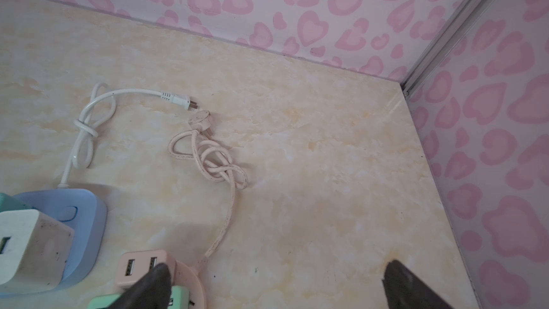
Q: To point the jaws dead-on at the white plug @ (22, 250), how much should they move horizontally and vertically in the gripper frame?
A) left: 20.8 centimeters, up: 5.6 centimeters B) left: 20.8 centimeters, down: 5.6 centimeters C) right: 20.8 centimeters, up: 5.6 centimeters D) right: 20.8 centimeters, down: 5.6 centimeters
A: B
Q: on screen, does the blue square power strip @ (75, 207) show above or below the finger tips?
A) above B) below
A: A
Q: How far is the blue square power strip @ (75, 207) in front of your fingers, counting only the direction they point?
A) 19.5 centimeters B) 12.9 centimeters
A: B
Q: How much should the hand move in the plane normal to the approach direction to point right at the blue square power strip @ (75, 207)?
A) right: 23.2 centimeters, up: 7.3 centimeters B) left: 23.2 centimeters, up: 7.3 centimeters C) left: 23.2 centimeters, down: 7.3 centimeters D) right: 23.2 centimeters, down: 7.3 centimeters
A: C
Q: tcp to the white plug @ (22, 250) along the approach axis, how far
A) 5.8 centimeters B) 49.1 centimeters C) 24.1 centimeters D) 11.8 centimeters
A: A
